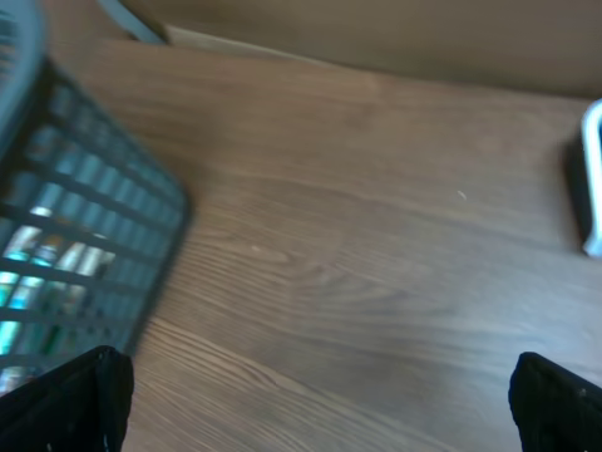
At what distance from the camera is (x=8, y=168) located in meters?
0.280

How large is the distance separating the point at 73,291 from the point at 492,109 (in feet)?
1.522

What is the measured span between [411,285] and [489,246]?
88mm

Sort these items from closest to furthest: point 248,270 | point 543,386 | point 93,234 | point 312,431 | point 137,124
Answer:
point 543,386 → point 93,234 → point 312,431 → point 248,270 → point 137,124

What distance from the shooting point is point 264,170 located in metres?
0.517

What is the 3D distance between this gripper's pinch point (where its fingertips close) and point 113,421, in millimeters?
46

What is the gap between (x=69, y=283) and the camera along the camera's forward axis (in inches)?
14.12

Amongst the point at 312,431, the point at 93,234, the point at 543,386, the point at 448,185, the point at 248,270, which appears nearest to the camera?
the point at 543,386

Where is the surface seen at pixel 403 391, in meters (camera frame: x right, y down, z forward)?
(0.099, 0.160, 0.390)

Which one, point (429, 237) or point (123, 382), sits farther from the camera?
point (429, 237)

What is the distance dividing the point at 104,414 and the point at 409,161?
0.422 m

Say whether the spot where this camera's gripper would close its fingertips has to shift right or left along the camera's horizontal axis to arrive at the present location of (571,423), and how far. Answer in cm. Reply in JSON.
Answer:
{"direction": "right", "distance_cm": 4.7}

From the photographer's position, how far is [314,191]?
487 millimetres

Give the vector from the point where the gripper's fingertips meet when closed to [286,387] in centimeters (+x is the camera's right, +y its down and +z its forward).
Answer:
(-1.8, 13.5, 33.1)

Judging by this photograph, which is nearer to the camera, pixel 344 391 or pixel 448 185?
pixel 344 391

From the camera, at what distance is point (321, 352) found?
1.398 ft

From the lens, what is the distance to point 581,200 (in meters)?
0.370

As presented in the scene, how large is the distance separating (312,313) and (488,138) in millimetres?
271

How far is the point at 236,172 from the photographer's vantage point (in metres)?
0.529

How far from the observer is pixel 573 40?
36.5 cm

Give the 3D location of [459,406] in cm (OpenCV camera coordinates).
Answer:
(14.8, 16.8, 37.1)

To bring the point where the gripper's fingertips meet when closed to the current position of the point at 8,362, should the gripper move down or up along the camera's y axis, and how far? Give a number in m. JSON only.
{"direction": "down", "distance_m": 0.072}

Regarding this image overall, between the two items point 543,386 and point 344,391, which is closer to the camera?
point 543,386

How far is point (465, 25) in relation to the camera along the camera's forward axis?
40.3 cm

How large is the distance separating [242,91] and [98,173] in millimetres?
270

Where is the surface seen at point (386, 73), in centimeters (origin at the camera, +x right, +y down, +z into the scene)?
(10.8, -19.1, 50.6)

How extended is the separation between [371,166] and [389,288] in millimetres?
143
